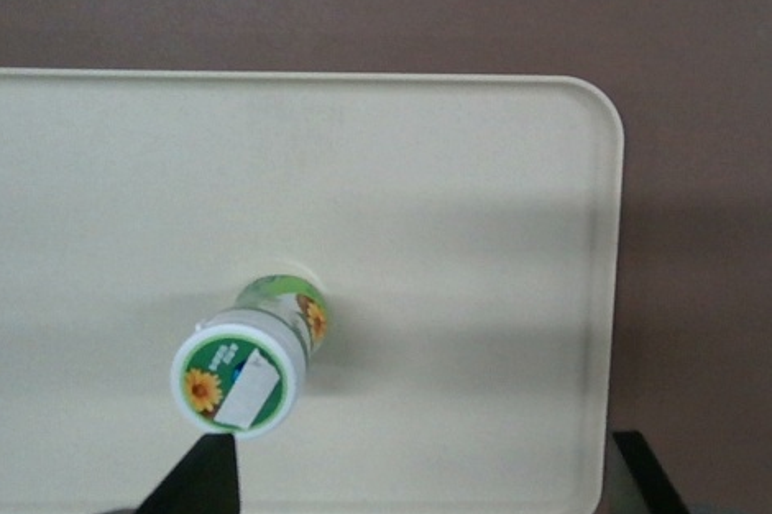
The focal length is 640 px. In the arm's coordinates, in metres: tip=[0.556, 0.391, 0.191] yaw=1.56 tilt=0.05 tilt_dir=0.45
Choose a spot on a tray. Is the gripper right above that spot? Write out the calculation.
Tray: pixel (475, 219)
Going straight down, the gripper lands at: (441, 254)
Error right in the image ≈ 0.019 m
Error up in the image ≈ 0.020 m
Image right, in the arm's axes = (cos(yaw), sin(yaw)) = (cos(1.56), sin(1.56)) = (0.011, 1.000)
Image up, in the arm's axes = (-sin(yaw), cos(yaw)) = (-1.000, 0.011)
Move = error right * image right + error up * image up = 0.019 * (0.011, 1.000) + 0.020 * (-1.000, 0.011) = (-0.020, 0.019) m
Target = tip + move = (0.556, 0.391) + (-0.020, 0.019) = (0.536, 0.410) m
Length of the move = sqrt((-0.020)^2 + 0.019^2) = 0.028 m
Lined up (within 0.02 m)? 0.028 >= 0.02, so no
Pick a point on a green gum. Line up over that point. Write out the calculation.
Green gum: pixel (247, 371)
Going straight down, the gripper lands at: (441, 254)
Error right in the image ≈ -0.082 m
Error up in the image ≈ -0.030 m
Image right, in the arm's axes = (cos(yaw), sin(yaw)) = (cos(1.56), sin(1.56)) = (0.011, 1.000)
Image up, in the arm's axes = (-sin(yaw), cos(yaw)) = (-1.000, 0.011)
Move = error right * image right + error up * image up = -0.082 * (0.011, 1.000) + (-0.030) * (-1.000, 0.011) = (0.029, -0.082) m
Target = tip + move = (0.556, 0.391) + (0.029, -0.082) = (0.585, 0.309) m
Length of the move = sqrt(0.029^2 + (-0.082)^2) = 0.087 m
Lined up before moving (within 0.02 m)? 0.087 >= 0.02, so no
